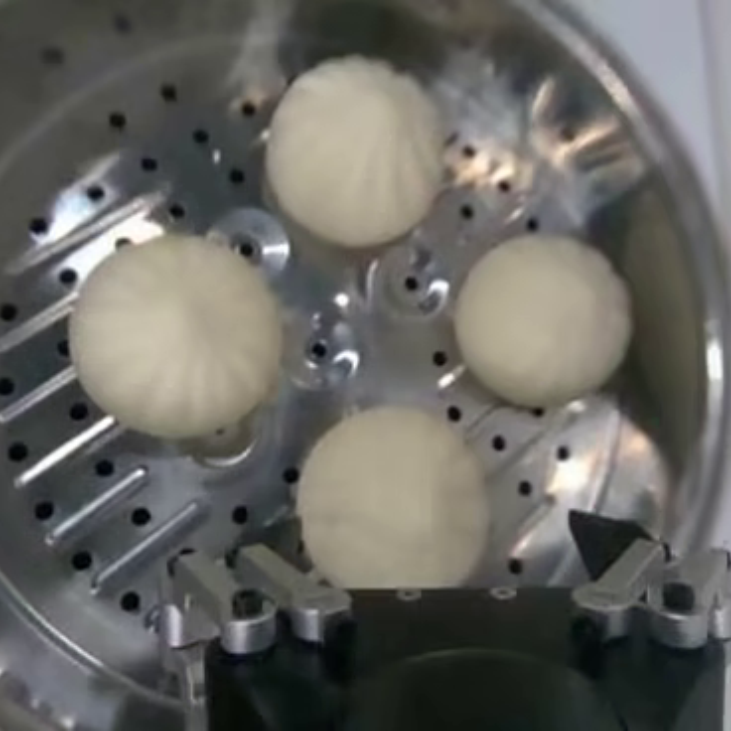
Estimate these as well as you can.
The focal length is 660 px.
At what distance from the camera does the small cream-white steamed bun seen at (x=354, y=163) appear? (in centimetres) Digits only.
24.5
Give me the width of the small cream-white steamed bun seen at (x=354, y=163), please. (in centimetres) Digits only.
6.9
